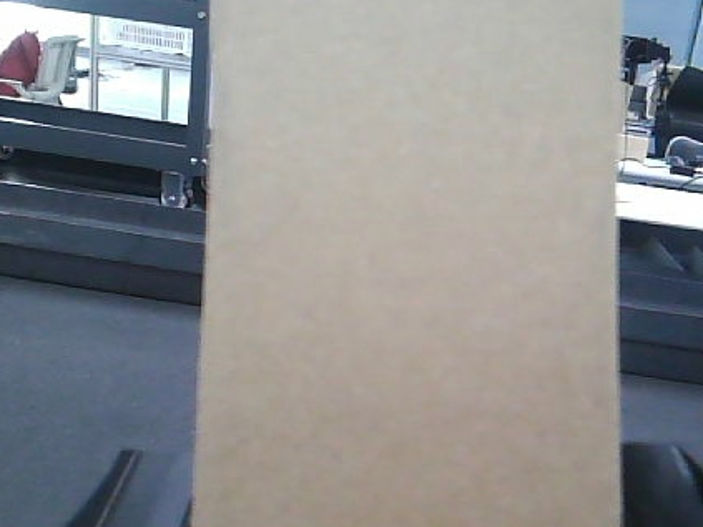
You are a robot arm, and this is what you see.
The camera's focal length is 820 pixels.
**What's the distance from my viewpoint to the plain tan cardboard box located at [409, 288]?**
roughly 9.7 cm

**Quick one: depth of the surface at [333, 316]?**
roughly 9.7 cm

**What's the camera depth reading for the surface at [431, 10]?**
roughly 9.9 cm

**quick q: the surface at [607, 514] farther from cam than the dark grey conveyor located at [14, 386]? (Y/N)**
N

